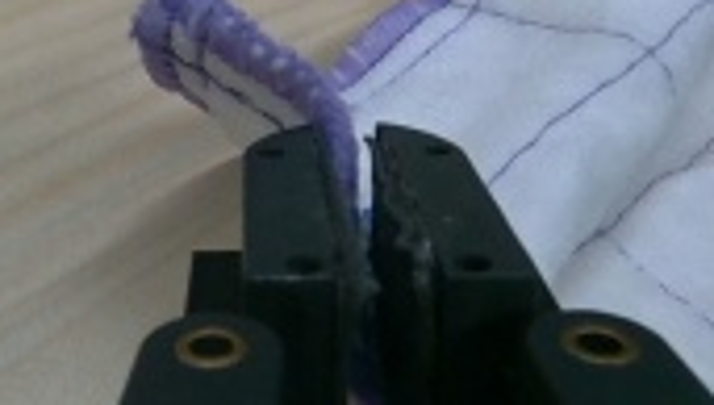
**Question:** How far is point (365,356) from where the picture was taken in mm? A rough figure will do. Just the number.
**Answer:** 86

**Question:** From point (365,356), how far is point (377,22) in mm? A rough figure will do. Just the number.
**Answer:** 97

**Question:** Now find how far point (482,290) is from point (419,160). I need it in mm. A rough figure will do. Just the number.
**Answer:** 26

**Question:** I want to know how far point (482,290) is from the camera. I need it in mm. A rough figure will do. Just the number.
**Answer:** 76

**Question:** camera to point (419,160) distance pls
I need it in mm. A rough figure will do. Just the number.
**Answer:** 100

